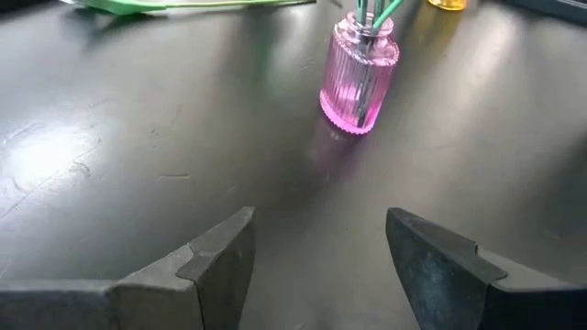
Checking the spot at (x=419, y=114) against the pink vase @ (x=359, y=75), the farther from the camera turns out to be the spot at (x=419, y=114).
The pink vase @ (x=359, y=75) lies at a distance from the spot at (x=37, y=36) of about 0.333 m.
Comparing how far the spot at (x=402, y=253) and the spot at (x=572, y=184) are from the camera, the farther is the spot at (x=572, y=184).
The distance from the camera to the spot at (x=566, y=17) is 0.465 m.
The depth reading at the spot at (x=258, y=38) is 0.338 m.
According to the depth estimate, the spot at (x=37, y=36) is 0.303 m from the camera.
